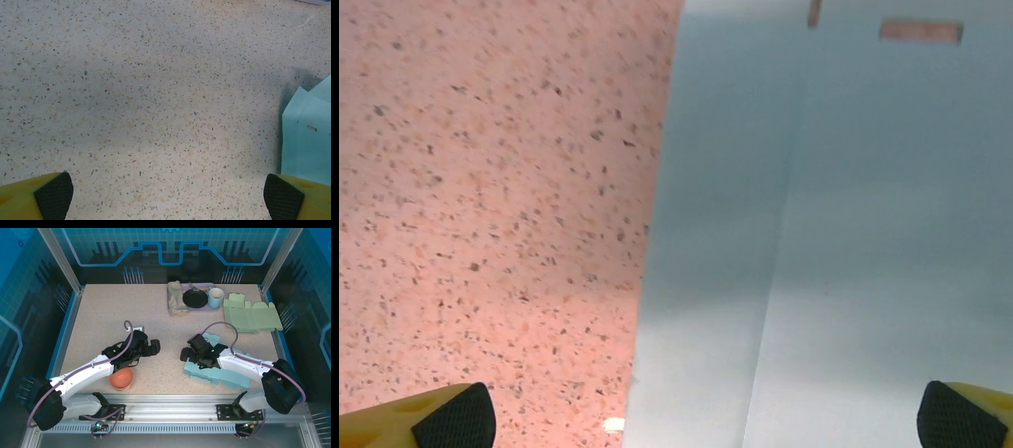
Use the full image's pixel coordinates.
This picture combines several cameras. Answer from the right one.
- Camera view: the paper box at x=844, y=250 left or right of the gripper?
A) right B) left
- A)
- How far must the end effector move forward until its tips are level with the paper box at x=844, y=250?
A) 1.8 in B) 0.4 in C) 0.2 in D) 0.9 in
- A)
